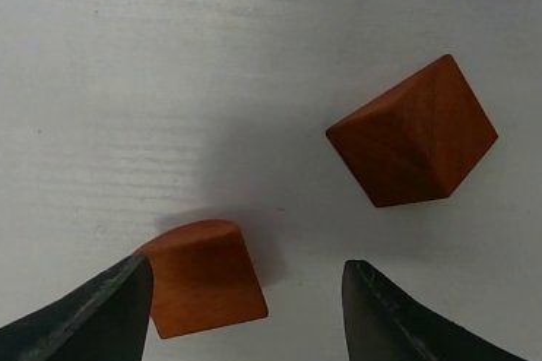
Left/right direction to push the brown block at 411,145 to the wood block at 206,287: left.
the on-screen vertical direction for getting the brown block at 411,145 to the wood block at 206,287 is down
